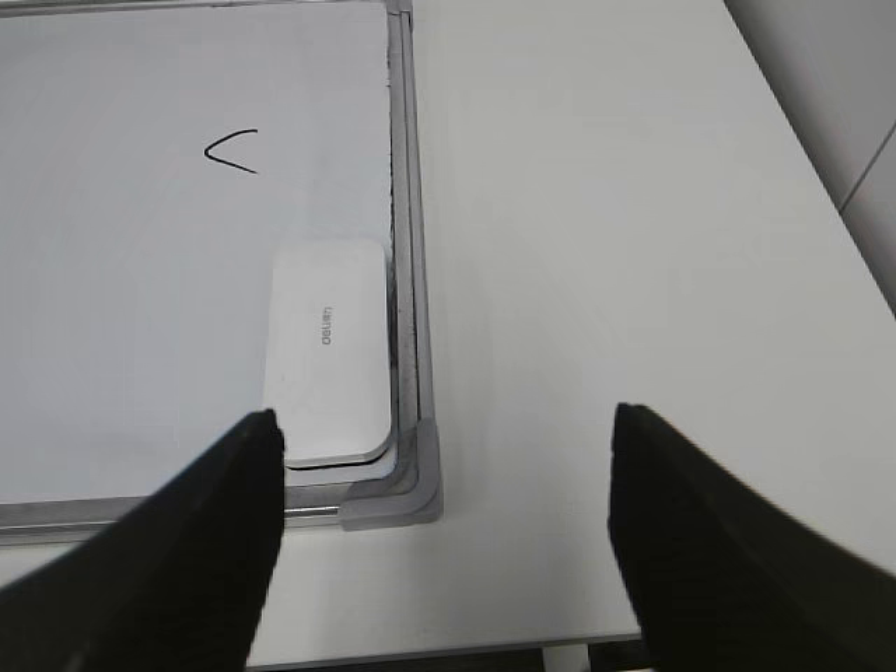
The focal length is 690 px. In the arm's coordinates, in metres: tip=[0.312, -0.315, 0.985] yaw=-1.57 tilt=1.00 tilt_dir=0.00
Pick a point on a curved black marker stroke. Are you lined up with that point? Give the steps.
Curved black marker stroke: pixel (231, 136)
Going straight down, the gripper lands at: (437, 636)
Gap right in the image ≈ -0.143 m
Gap up in the image ≈ 0.320 m
Image right, in the arm's axes = (cos(yaw), sin(yaw)) = (cos(-1.57), sin(-1.57)) = (0.001, -1.000)
Image up, in the arm's axes = (-sin(yaw), cos(yaw)) = (1.000, 0.001)
Move = gap right × image right + gap up × image up = -0.143 × (0.001, -1.000) + 0.320 × (1.000, 0.001) = (0.320, 0.143) m
New position = tip + move = (0.312, -0.315) + (0.320, 0.143) = (0.632, -0.172) m
Length of the move = √(0.320² + 0.143²) = 0.350 m
Lined up (within 0.02 m)? 0.350 ≥ 0.02, so no
